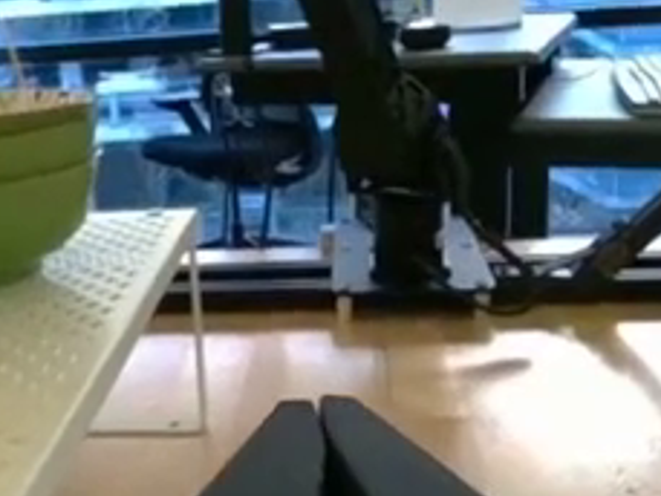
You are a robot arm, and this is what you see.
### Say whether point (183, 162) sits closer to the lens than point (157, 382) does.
No

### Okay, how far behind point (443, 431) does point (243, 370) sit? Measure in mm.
89 mm

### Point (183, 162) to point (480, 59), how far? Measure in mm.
2000 mm

